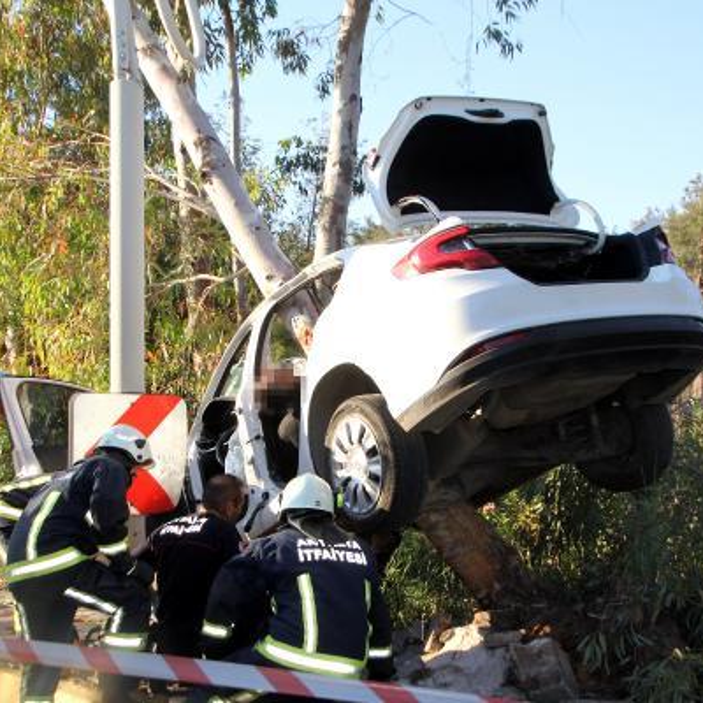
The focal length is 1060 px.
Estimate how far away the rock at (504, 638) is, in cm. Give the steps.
Endpoints: (484, 640), (522, 638)
Physical size ≈ 21.1 cm
Size in the image = √((522 - 484)² + (640 - 638)²) = 38 px
Distance from the camera = focal length × physical size / size in the image = 1060 × 21.1 / 38 = 588.6 cm
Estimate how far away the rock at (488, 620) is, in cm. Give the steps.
Endpoints: (473, 617), (508, 620)
Physical size ≈ 20.4 cm
Size in the image = √((508 - 473)² + (620 - 617)²) = 35 px
Distance from the camera = focal length × physical size / size in the image = 1060 × 20.4 / 35 = 617.8 cm
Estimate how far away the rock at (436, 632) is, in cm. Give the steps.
Endpoints: (445, 616), (425, 653)
Physical size ≈ 26.1 cm
Size in the image = √((445 - 425)² + (653 - 616)²) = 42 px
Distance from the camera = focal length × physical size / size in the image = 1060 × 26.1 / 42 = 658.7 cm
